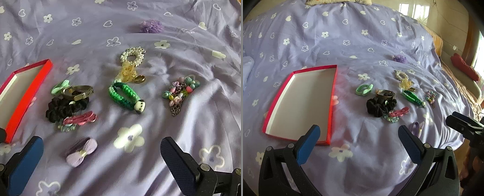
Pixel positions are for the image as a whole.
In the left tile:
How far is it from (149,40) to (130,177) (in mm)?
345

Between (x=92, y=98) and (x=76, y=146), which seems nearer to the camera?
(x=76, y=146)

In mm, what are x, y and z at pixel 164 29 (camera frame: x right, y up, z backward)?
(146, 216, -404)

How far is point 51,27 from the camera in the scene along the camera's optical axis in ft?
1.736

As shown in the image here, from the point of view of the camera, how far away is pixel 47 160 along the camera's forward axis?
183 millimetres

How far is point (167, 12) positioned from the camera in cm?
48.7

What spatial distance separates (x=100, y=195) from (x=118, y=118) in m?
0.120

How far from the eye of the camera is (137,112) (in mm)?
225

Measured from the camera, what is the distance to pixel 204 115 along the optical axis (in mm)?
196

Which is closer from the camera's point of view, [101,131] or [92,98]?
[101,131]

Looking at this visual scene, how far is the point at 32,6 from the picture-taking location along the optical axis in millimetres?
466

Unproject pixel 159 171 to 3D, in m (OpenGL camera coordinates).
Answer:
(0.049, -0.087, -0.152)

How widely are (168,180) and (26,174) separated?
0.152 m

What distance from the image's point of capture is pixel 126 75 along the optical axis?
0.285 m

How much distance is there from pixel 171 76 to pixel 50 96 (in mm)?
276

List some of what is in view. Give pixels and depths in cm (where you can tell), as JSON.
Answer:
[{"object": "purple bow", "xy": [81, 151], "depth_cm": 17.5}, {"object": "green braided bracelet", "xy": [123, 95]}, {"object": "purple flower", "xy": [150, 27], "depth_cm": 39.1}, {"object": "pearl bracelet", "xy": [132, 57]}, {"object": "beaded clip", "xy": [179, 92], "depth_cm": 23.4}]

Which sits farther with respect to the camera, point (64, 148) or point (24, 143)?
point (24, 143)

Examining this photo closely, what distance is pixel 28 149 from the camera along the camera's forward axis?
78 millimetres
